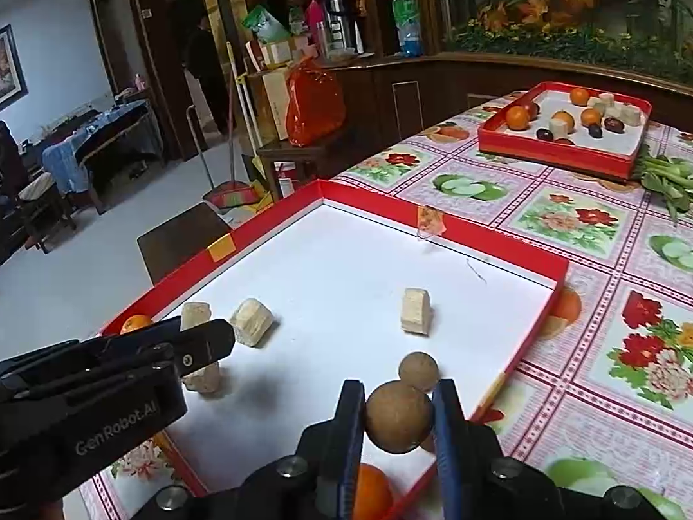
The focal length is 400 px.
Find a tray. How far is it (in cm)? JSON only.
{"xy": [612, 154], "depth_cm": 32.2}
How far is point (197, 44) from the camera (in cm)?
260.5
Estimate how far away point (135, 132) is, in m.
2.615
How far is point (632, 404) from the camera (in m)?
0.171
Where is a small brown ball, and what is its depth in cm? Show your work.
Pixel: (397, 425)
Edge pixels: (399, 380), (399, 454)
Size in pixels = 454 − 380 = 74 px
Actual size ≈ 2.0 cm
Depth = focal length × actual size ÷ size in pixels = 400 × 2.0 ÷ 74 = 10.8 cm
